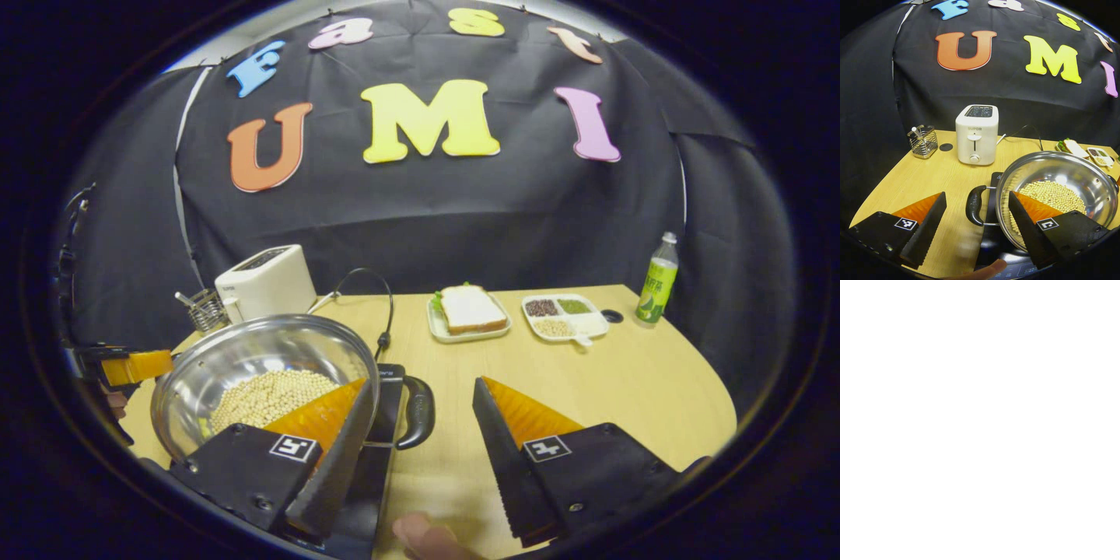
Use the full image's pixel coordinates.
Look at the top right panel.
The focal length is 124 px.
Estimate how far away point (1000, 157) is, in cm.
42.5
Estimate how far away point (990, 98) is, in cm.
55.1
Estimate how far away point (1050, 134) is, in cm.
61.2
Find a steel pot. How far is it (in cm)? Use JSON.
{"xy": [1082, 175], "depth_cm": 21.8}
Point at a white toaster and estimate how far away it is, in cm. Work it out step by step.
Position in the image: (977, 133)
Edge pixels: (957, 135), (997, 135)
Span in pixels = 997 - 957 = 40 px
Real span ≈ 11.0 cm
Distance = focal length × real span / span in pixels = 124 × 11.0 / 40 = 34.1 cm
